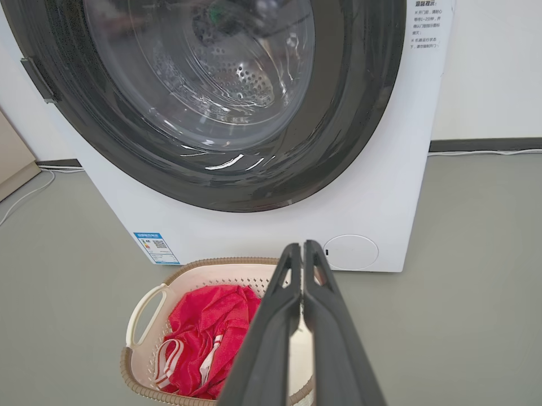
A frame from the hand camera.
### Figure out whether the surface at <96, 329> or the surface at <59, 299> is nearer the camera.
the surface at <96, 329>

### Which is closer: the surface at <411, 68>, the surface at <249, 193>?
the surface at <411, 68>

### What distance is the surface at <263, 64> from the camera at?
43.5 cm

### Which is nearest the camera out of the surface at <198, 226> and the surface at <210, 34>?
the surface at <210, 34>

